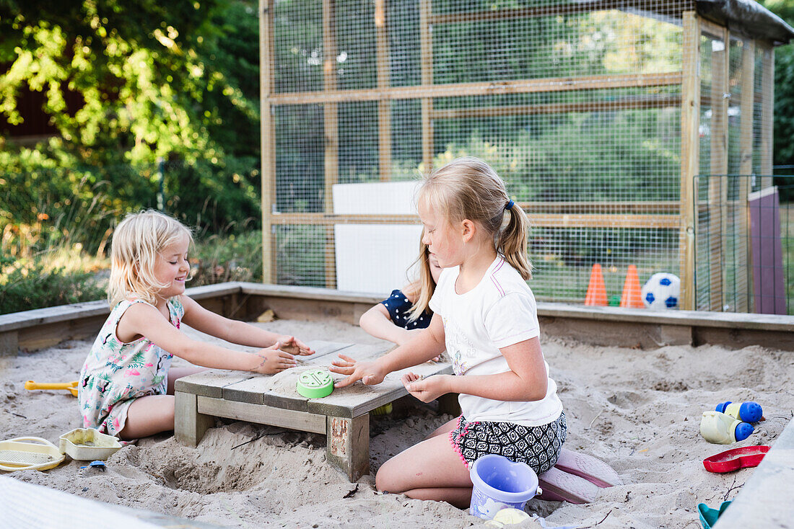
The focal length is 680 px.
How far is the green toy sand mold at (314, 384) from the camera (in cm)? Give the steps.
Opposite edges: (296, 383), (333, 383)
Physical span ≈ 13.2 cm
Span in the image = 333 − 296 = 37 px
Distance from the camera = focal length × physical span / span in the image = 680 × 13.2 / 37 = 242.6 cm
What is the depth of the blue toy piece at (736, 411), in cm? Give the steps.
Opposite edges: (716, 405), (762, 416)
Physical span ≈ 18.5 cm
Span in the image = √((762 − 716)² + (416 − 405)²) = 47 px
Distance from the camera = focal length × physical span / span in the image = 680 × 18.5 / 47 = 267.7 cm
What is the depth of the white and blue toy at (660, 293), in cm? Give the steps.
Opposite edges: (641, 292), (680, 292)
Physical span ≈ 28.1 cm
Span in the image = 680 − 641 = 39 px
Distance from the camera = focal length × physical span / span in the image = 680 × 28.1 / 39 = 489.9 cm
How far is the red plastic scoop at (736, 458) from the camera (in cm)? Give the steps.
Opposite edges: (702, 462), (769, 448)
Physical span ≈ 22.3 cm
Span in the image = √((769 − 702)² + (462 − 448)²) = 68 px
Distance from the camera = focal length × physical span / span in the image = 680 × 22.3 / 68 = 223.0 cm
